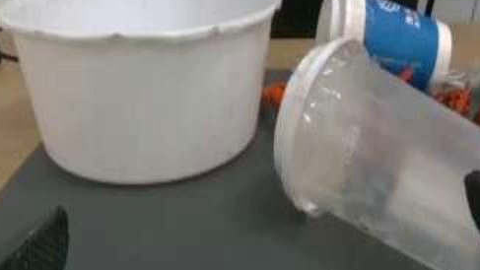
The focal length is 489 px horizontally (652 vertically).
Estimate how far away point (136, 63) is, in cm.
31.0
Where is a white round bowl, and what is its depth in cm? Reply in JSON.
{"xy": [146, 71], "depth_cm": 31.4}
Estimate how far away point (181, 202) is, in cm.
34.1
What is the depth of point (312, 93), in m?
0.28
